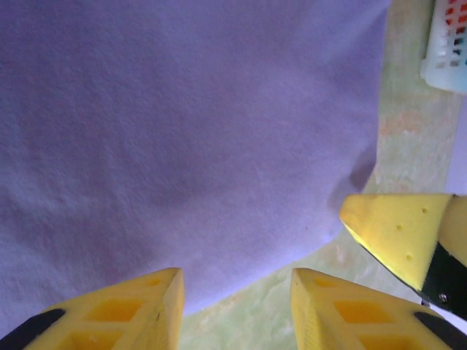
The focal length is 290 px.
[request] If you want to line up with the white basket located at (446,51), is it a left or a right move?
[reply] Right.
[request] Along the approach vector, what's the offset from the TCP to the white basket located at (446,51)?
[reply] Approx. 25.8 cm.
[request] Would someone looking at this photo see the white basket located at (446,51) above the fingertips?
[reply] Yes.
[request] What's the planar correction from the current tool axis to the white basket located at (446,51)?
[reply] 21.7 cm to the right, 4.0 cm up.
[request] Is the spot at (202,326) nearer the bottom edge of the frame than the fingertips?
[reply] Yes.
